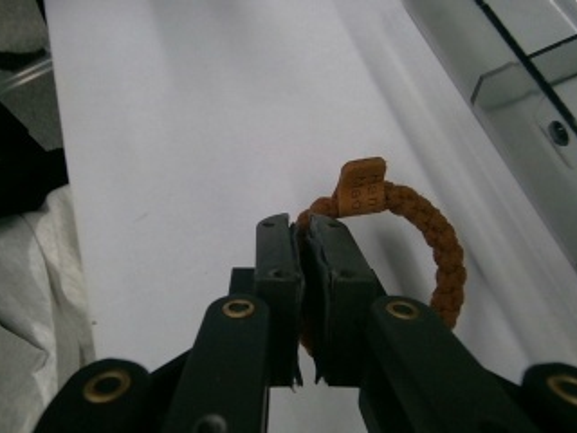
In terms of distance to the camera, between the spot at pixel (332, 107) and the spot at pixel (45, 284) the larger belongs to the spot at pixel (45, 284).
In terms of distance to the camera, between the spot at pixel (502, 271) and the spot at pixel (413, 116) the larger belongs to the spot at pixel (413, 116).
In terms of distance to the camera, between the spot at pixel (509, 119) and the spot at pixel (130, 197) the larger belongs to the spot at pixel (130, 197).
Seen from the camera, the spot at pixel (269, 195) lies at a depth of 15.0 centimeters.
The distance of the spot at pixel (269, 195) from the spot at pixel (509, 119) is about 8.1 centimeters.
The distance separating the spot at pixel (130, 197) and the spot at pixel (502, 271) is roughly 14.0 centimeters.
